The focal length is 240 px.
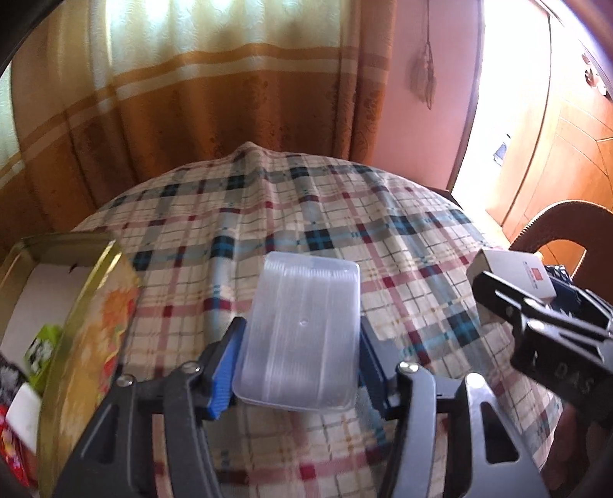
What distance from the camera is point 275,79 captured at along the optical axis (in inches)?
16.45

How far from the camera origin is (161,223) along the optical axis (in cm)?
20.6

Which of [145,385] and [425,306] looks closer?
[145,385]

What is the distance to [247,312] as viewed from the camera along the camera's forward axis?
14.4cm

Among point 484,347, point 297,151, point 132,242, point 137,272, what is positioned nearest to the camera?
point 484,347

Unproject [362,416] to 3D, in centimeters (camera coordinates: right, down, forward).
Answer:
(3.1, 8.7, 9.9)

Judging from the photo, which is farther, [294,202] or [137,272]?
[294,202]

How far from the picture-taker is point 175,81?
0.35m

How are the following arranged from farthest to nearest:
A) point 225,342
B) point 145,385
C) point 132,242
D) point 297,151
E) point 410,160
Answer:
point 410,160 → point 297,151 → point 132,242 → point 225,342 → point 145,385

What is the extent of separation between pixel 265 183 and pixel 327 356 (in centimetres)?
19.5

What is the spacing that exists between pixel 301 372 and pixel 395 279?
107mm

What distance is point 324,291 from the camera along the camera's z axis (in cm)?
11.1

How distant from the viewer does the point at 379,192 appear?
0.769 feet

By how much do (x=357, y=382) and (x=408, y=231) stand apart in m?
0.15

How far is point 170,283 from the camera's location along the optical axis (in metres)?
0.16

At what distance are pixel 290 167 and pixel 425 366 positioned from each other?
24.7 cm

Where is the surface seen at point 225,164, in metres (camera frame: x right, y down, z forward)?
(-0.105, -0.113, 0.283)

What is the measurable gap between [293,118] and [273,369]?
0.55m

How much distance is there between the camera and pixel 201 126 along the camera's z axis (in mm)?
432

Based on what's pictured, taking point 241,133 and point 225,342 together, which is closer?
point 225,342

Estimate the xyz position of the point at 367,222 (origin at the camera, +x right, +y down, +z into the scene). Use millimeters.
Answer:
(56, -25, 211)

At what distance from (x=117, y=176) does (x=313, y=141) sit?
0.51 m

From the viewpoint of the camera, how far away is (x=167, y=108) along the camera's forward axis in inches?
15.46
